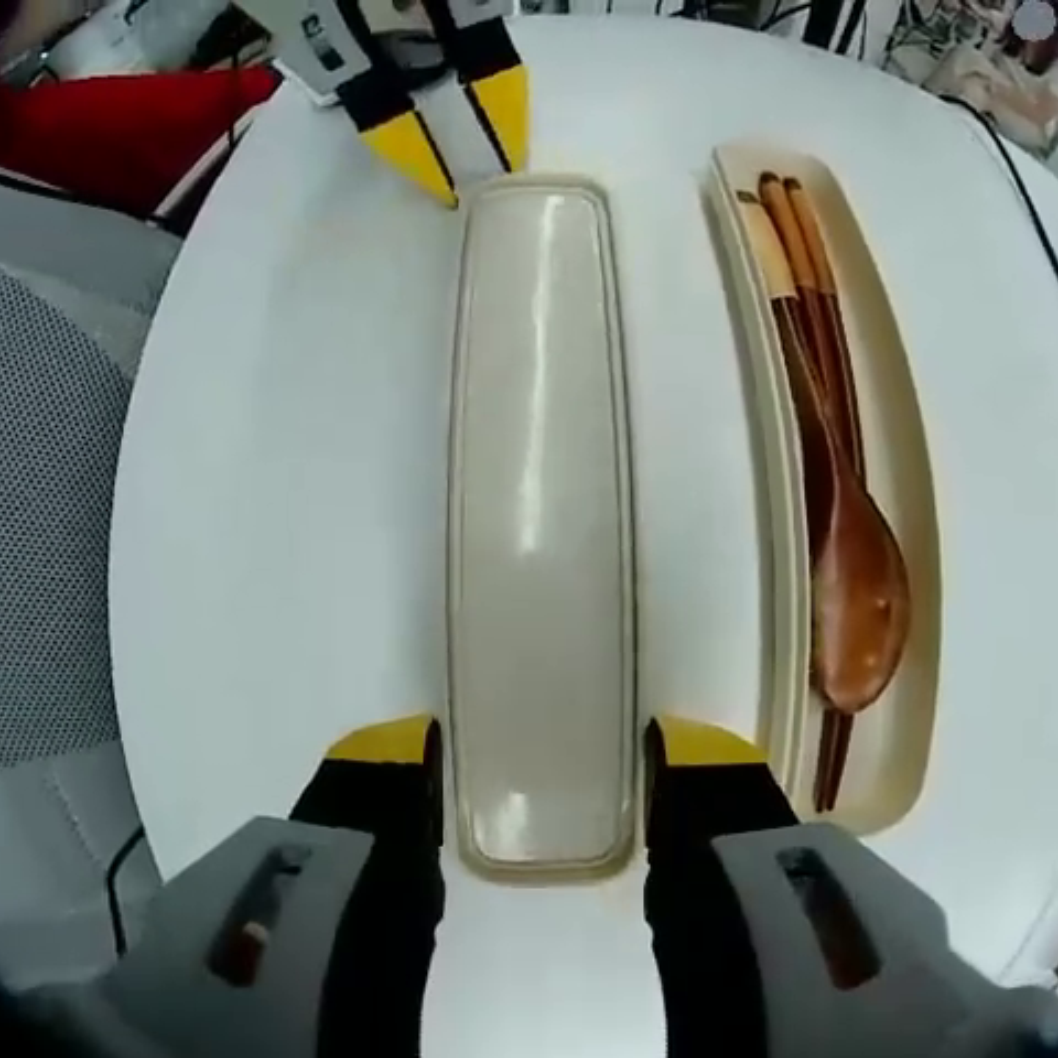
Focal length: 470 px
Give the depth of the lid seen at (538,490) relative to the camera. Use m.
0.129 meters

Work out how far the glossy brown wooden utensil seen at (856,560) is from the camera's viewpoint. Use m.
0.104 meters

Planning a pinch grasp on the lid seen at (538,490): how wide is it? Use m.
0.050 meters

